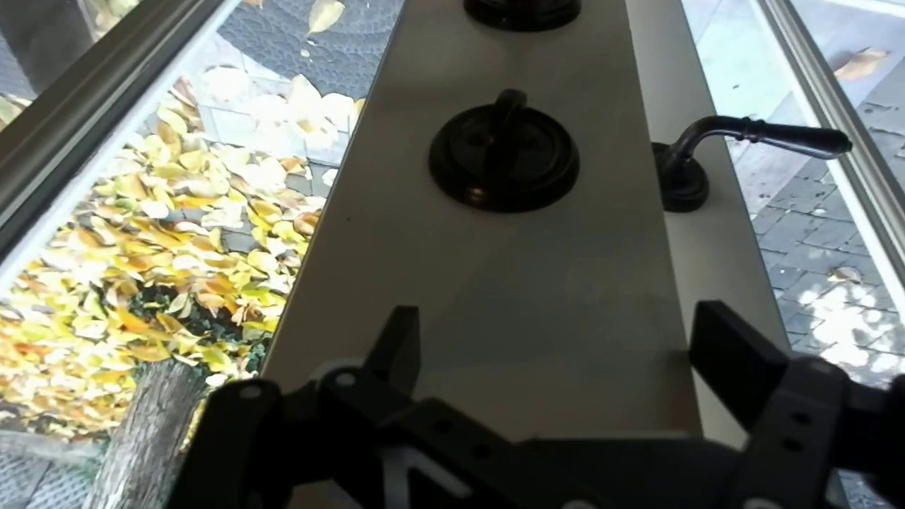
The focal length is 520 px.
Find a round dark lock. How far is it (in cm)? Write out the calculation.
Position in the image: (504, 153)
Edge pixels: (443, 190), (563, 128)
Span in pixels = sqrt((563 - 443)^2 + (190 - 128)^2) = 135 px
Physical span: about 5.8 cm
Distance = focal length * physical span / span in pixels = 520 * 5.8 / 135 = 22.3 cm
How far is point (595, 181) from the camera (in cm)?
22.0
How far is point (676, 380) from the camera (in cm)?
16.3
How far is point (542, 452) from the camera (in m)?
0.092
